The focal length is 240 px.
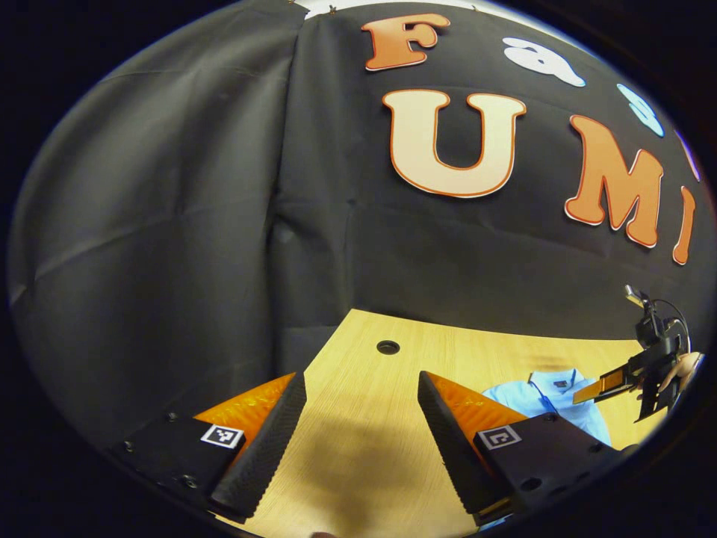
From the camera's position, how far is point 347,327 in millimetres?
648

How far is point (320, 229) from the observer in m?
0.591

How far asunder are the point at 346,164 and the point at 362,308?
0.497m

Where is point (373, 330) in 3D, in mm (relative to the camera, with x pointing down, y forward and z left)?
(192, 634, -40)

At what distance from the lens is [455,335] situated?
0.604 metres

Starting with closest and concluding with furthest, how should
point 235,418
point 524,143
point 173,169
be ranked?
point 235,418, point 173,169, point 524,143

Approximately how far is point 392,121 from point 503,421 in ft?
2.149

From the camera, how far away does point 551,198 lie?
396 mm

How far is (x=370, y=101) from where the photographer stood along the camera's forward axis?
49.4 cm

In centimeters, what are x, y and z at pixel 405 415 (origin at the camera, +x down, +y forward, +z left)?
(29.6, 34.5, -8.3)

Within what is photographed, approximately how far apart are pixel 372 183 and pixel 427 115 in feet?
0.835

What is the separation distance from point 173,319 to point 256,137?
1.505 feet

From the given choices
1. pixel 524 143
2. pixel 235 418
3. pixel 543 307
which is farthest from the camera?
pixel 543 307

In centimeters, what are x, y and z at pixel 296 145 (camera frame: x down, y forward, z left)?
(-34.2, 49.7, 15.3)

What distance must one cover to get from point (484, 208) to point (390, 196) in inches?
9.37

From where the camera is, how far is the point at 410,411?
1.162ft

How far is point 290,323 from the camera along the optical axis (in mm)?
660

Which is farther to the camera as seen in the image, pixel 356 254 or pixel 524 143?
pixel 356 254

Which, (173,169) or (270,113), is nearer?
(173,169)

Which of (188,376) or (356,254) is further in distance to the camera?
(356,254)

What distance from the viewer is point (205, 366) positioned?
1.365ft

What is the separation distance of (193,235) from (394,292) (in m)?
0.543

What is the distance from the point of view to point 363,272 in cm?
70.1
